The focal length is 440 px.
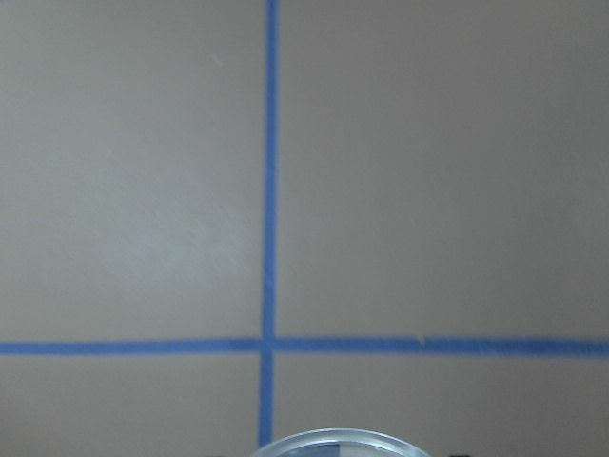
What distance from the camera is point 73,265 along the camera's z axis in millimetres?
372

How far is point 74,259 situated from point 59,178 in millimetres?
85

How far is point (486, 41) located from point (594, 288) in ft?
0.595

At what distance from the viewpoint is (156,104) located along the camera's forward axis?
1.288 ft

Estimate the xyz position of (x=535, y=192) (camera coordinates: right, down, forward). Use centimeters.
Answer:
(14.4, -2.3, 27.5)

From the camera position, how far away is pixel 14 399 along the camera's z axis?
1.161 ft

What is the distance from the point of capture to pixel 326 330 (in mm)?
292

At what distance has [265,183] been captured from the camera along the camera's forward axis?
0.336 metres

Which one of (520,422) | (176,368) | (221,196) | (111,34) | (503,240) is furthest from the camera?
(111,34)

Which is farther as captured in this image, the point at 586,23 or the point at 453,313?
the point at 586,23

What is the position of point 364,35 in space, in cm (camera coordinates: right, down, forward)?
(4.7, -15.2, 34.4)

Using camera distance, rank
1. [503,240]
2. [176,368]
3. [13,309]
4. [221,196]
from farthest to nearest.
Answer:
[13,309], [221,196], [176,368], [503,240]

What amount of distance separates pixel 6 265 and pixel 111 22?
0.838 ft

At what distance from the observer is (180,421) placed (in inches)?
12.06

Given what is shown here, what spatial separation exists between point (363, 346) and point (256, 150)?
169 mm

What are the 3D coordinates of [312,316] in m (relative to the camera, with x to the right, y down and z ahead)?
(0.005, 0.058, 0.298)

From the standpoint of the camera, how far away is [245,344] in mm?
307

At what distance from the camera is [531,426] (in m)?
0.243

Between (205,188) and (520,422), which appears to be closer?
(520,422)

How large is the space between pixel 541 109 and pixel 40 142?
0.434 metres

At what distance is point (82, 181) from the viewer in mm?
395

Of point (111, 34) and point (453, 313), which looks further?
point (111, 34)

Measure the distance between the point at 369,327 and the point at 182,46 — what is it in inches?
11.85
